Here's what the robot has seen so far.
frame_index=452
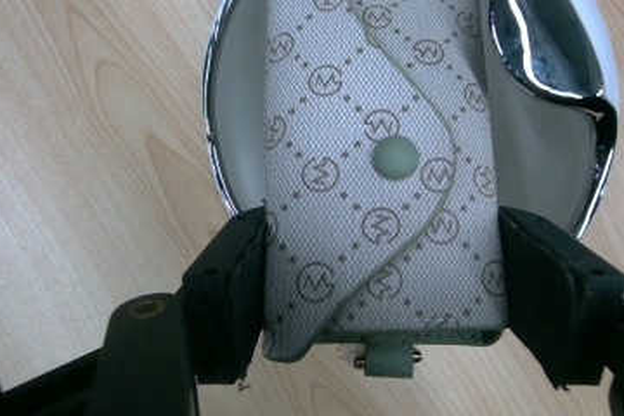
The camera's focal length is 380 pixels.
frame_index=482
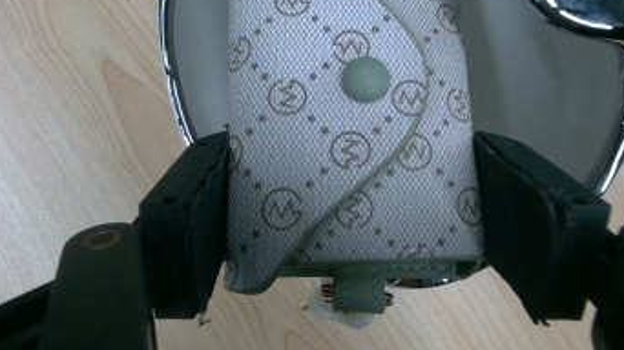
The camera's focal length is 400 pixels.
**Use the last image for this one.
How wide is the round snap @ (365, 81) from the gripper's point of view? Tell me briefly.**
Maybe 0.010 m.

